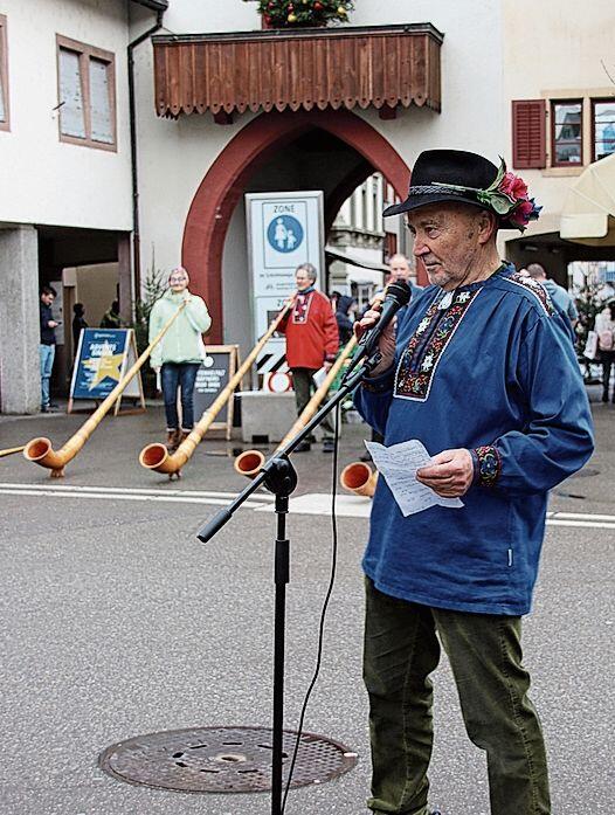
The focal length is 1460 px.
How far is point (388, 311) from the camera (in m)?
3.756
